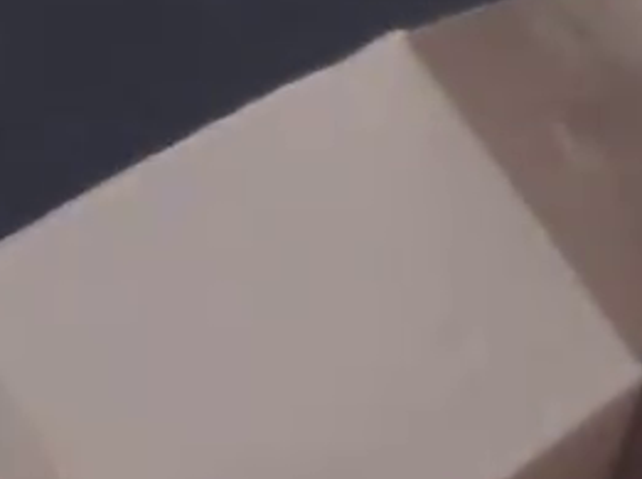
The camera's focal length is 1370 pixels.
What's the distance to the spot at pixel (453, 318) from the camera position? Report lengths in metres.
It's roughly 0.379 m from the lens.
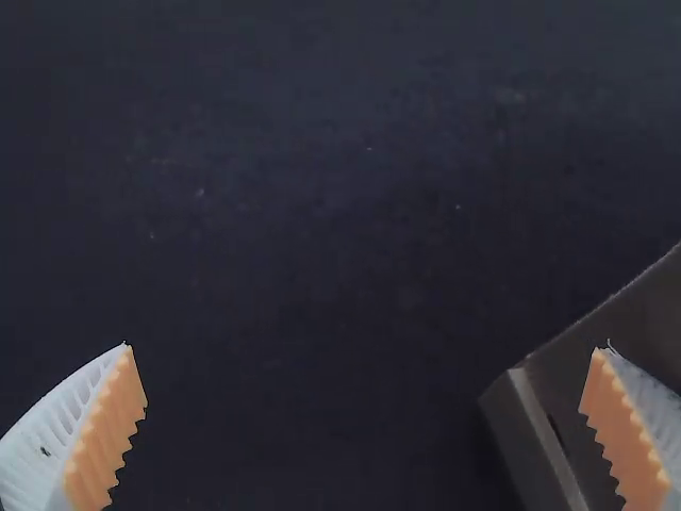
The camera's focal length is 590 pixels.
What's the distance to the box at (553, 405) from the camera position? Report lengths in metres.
It's roughly 0.185 m from the lens.
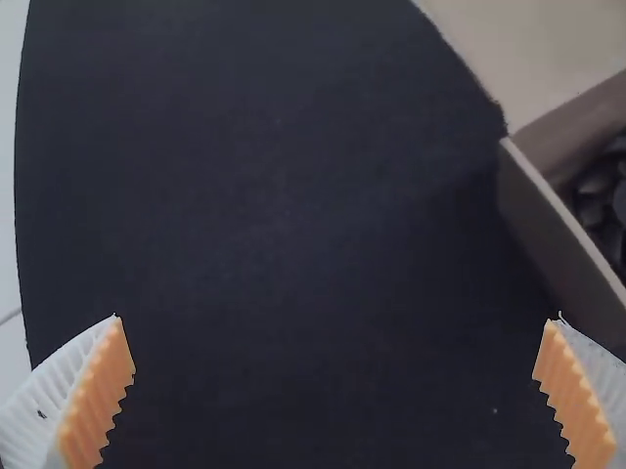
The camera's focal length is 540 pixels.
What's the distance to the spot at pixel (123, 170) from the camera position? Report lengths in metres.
It's roughly 0.440 m from the lens.
